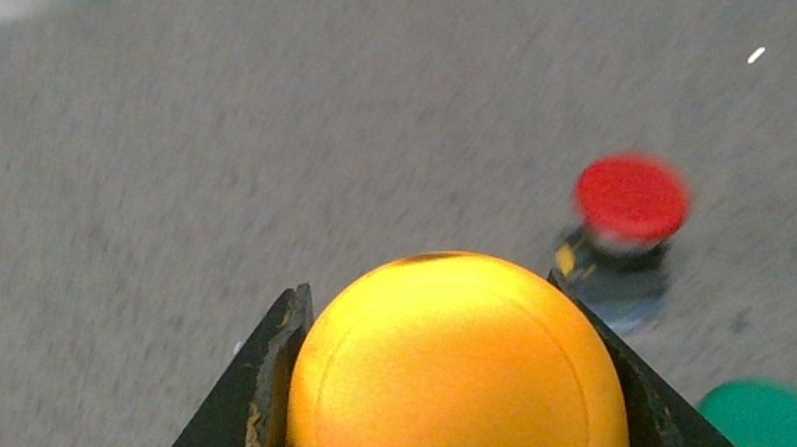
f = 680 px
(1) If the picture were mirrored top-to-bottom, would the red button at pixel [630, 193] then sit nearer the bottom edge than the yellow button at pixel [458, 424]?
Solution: yes
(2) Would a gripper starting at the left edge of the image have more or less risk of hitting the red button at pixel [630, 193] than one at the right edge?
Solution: less
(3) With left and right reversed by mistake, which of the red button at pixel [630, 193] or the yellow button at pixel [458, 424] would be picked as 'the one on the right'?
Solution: the yellow button
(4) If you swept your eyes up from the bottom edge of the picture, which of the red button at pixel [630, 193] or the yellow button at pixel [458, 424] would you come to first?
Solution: the yellow button
